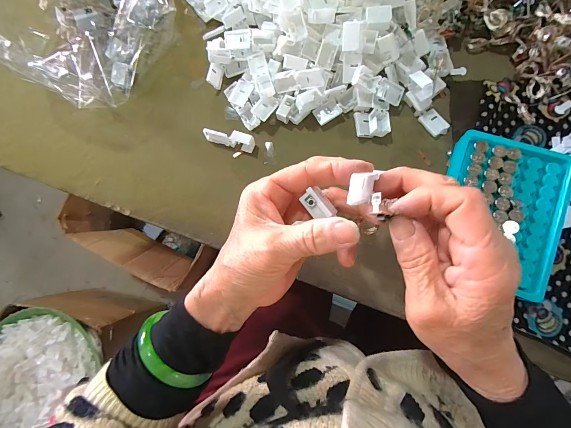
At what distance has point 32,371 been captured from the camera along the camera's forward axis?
70.4cm

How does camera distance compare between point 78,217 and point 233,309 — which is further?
point 78,217

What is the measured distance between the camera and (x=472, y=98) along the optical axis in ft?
0.98

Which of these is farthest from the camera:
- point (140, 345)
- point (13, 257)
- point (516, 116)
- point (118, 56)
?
point (13, 257)

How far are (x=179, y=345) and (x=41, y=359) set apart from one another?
2.422 feet

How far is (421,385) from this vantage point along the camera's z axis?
13.10 inches

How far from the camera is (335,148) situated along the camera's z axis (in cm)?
31.9

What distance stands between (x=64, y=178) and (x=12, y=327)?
0.67 metres

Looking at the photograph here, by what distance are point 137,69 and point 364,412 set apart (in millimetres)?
421

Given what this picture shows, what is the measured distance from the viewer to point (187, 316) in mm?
225

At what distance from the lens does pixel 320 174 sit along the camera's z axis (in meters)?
0.20

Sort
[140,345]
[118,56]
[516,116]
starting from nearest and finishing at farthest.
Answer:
1. [140,345]
2. [516,116]
3. [118,56]

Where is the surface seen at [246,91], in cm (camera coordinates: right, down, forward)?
(-4.4, -13.6, 32.2)

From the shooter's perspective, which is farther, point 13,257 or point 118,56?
point 13,257

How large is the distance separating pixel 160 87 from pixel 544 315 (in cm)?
46.5

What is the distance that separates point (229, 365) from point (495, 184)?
0.34 meters

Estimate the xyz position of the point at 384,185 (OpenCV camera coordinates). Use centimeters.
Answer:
(6.7, -1.9, 19.8)

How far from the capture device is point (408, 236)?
176mm

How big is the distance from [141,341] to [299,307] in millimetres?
174

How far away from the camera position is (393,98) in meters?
0.30

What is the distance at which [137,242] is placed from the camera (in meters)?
0.82

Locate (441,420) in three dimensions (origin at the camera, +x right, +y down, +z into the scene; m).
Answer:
(0.156, 0.206, 0.289)

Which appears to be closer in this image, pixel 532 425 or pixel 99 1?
pixel 532 425
